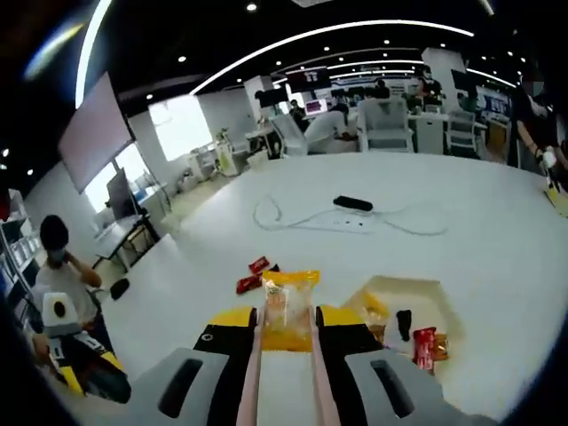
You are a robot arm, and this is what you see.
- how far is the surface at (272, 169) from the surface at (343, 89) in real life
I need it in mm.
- A straight line from the surface at (343, 89) to the surface at (272, 169) would be 5754 mm long.
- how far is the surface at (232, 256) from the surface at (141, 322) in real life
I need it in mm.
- A straight line from the surface at (141, 322) to the surface at (232, 256) would be 315 mm long.
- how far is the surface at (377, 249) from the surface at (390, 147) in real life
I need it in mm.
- A straight line from the surface at (390, 147) to the surface at (377, 249) would be 1572 mm long.
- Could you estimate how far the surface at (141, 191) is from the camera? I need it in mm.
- Relative to the camera, the surface at (141, 191) sits at a depth of 1929 mm.
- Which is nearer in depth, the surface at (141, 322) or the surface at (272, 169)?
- The surface at (141, 322) and the surface at (272, 169) differ in depth, and the closer of them is the surface at (141, 322).
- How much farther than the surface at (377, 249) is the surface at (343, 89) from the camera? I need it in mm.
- Along the viewing axis, the surface at (343, 89) lies beyond the surface at (377, 249) by 4423 mm.
